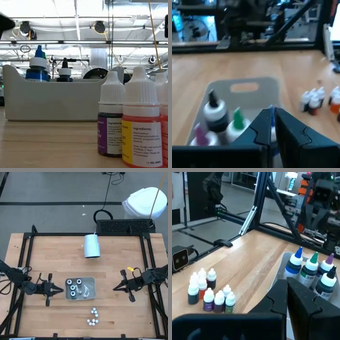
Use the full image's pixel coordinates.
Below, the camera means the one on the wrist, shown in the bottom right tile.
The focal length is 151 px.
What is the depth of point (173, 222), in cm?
230.0
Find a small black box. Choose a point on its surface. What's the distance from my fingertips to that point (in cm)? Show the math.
Where the fingertips would meet: pixel (286, 282), depth: about 10.9 cm
Small black box: pixel (177, 258), depth: about 33.5 cm
Forward = object depth - fingertip depth = 33.5 - 10.9 = 22.6 cm
Right of the fingertips: about -22.2 cm
Down from the fingertips: about -1.5 cm
Straight-line distance = sqrt(forward^2 + right^2 + down^2) = sqrt(22.6^2 + (-22.2)^2 + (-1.5)^2) = 31.7 cm
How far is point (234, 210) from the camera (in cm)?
333.0
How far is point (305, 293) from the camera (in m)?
0.076
